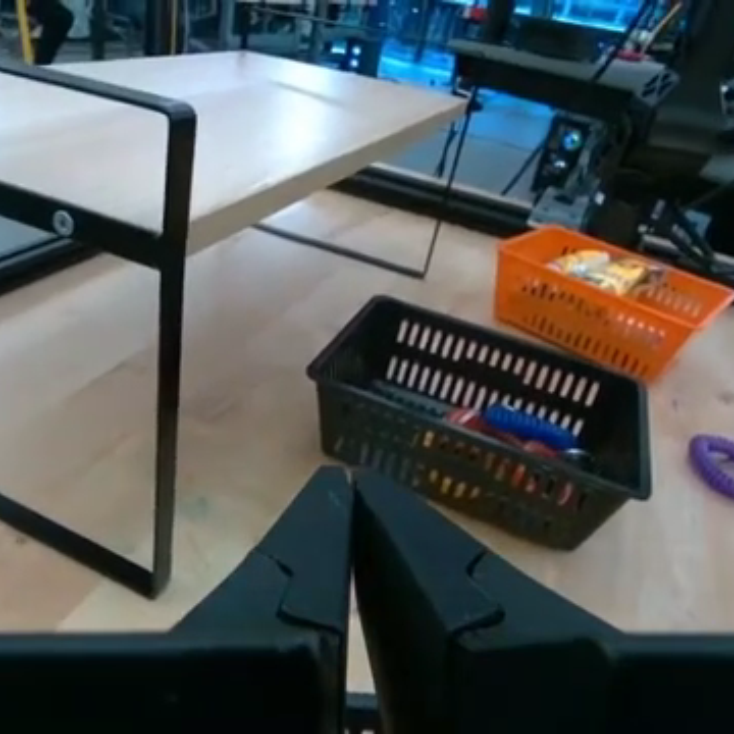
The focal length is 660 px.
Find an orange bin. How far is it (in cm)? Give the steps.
Pixel: (631, 333)
Endpoints: (497, 264), (691, 336)
Apparent size = √((691 - 497)² + (336 - 264)²) = 207 px
True size ≈ 14.2 cm
Distance = focal length × true size / apparent size = 660 × 14.2 / 207 = 45.3 cm
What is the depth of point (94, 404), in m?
0.369
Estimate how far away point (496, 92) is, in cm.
113.7
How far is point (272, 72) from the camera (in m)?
0.480
